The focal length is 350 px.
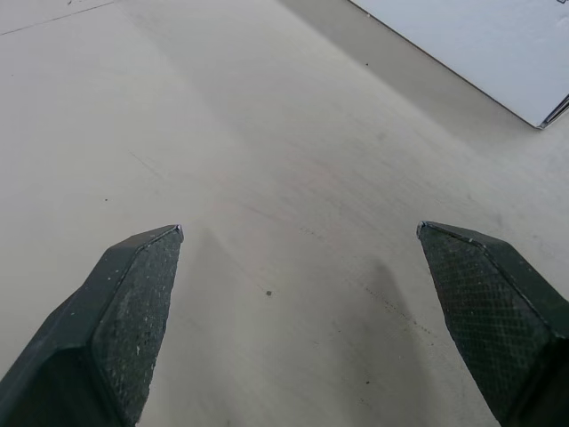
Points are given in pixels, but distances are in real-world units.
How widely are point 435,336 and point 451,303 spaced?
1.2 centimetres

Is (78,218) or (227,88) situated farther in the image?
(227,88)

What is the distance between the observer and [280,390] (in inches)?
3.50

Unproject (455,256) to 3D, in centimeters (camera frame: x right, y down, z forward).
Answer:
(4.2, 1.0, 8.4)

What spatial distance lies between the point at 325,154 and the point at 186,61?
0.08 metres

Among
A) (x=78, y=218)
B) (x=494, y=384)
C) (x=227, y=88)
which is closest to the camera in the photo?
(x=494, y=384)

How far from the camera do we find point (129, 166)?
0.413 feet

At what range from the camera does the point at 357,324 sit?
0.10 metres

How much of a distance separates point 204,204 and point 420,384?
8.4 cm

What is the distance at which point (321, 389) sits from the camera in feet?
0.29

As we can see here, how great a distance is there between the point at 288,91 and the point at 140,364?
12.0 centimetres

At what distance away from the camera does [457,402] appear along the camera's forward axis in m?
0.09

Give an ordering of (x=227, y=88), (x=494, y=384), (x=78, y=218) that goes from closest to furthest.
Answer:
1. (x=494, y=384)
2. (x=78, y=218)
3. (x=227, y=88)

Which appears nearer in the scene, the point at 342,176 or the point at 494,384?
the point at 494,384

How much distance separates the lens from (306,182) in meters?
0.13

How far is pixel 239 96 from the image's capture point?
148mm

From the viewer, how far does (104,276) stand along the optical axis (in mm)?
67

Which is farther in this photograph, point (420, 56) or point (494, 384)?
point (420, 56)

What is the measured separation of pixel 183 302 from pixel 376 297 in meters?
0.06

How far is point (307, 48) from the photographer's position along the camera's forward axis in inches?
6.58

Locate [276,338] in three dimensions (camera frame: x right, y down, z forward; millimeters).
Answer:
(-2, 34, 96)

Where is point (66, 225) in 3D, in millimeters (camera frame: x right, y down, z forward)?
(-68, 4, 109)

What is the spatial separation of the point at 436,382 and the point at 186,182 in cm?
9.8
